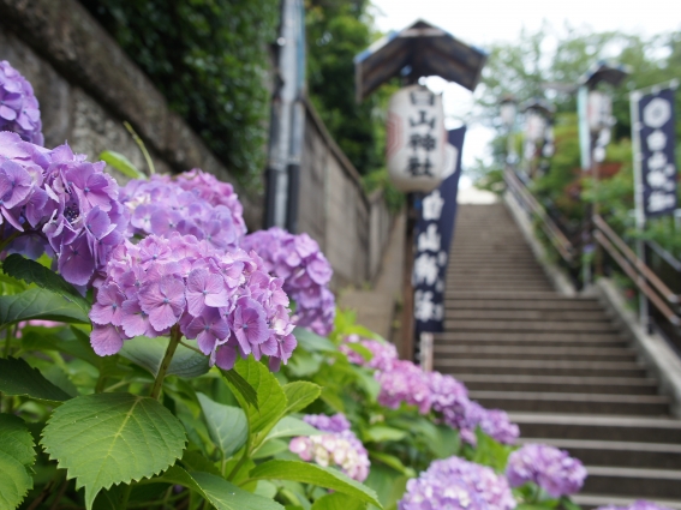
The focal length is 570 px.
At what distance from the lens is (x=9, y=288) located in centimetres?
109

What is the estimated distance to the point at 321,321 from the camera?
1.37 meters

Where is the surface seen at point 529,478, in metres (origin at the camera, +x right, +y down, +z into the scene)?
(0.64, 0.76, 1.95)

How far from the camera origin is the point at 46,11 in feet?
6.17

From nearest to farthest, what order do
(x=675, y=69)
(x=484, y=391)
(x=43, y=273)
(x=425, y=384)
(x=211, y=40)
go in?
1. (x=43, y=273)
2. (x=425, y=384)
3. (x=211, y=40)
4. (x=484, y=391)
5. (x=675, y=69)

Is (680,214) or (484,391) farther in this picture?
(680,214)

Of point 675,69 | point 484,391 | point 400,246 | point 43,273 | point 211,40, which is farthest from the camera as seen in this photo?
point 675,69

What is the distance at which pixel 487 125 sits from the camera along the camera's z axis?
30881 millimetres

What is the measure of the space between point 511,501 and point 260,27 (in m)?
3.82

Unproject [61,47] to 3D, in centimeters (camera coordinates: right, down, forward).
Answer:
(-99, -74, 199)

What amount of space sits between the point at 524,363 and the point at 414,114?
362 centimetres

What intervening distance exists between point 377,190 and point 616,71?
16.3ft

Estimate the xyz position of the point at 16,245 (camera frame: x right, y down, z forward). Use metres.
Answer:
(-0.39, -0.01, 0.67)

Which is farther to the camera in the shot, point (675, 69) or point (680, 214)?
point (675, 69)

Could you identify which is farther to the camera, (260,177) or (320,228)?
(320,228)

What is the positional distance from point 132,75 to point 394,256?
10732 millimetres

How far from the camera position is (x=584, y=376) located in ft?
21.5

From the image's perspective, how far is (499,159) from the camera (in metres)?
29.2

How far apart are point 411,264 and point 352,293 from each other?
3.27 meters

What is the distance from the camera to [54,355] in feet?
4.20

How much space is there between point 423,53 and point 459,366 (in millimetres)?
3609

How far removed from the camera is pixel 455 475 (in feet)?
3.88

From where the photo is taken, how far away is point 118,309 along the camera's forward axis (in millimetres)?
645
